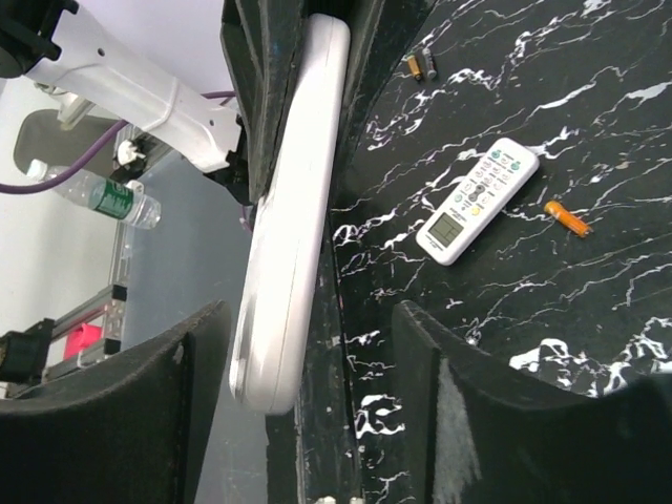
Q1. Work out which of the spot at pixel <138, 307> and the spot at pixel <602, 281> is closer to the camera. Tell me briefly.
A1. Closer: the spot at pixel <602, 281>

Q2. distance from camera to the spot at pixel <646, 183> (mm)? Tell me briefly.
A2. I'd say 365 mm.

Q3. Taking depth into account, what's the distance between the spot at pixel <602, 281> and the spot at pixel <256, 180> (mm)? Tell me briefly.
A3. 319 mm or so.

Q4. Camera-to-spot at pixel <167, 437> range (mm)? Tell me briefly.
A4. About 90 mm from the camera.

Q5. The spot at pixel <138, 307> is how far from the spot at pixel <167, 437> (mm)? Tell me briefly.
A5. Roughly 819 mm in a straight line.

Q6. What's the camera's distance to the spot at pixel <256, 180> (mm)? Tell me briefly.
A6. Maybe 157 mm.

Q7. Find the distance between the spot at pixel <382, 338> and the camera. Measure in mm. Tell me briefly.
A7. Roughly 474 mm.

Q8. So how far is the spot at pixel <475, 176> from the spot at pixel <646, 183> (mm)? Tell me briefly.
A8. Just about 139 mm.

